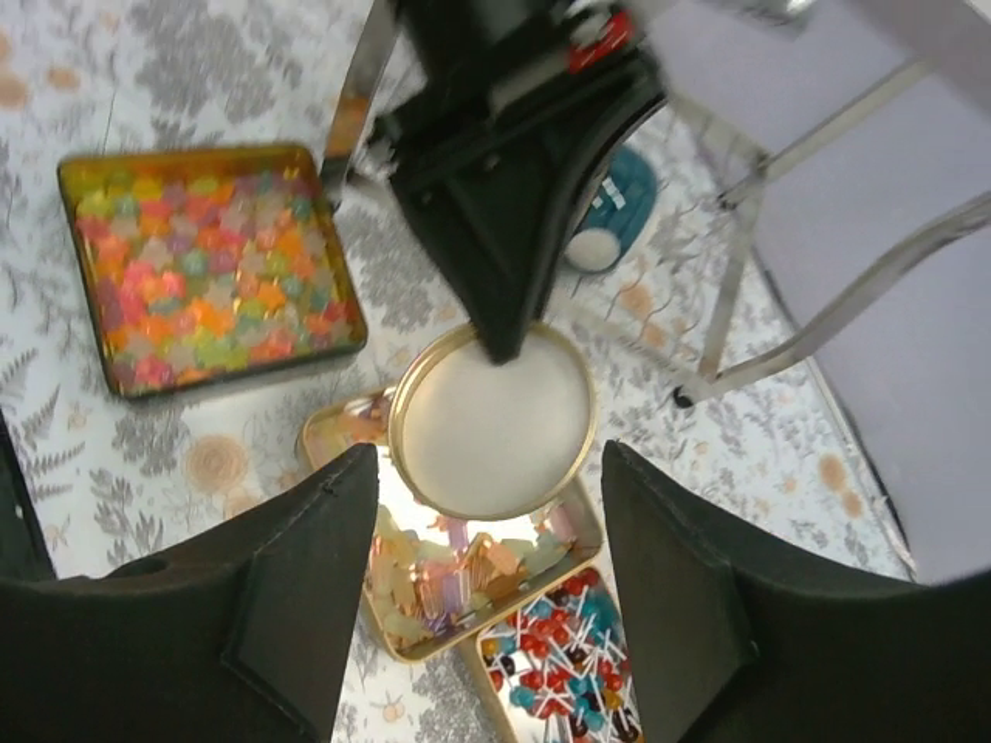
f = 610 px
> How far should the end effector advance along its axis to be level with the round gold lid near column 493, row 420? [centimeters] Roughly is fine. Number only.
6
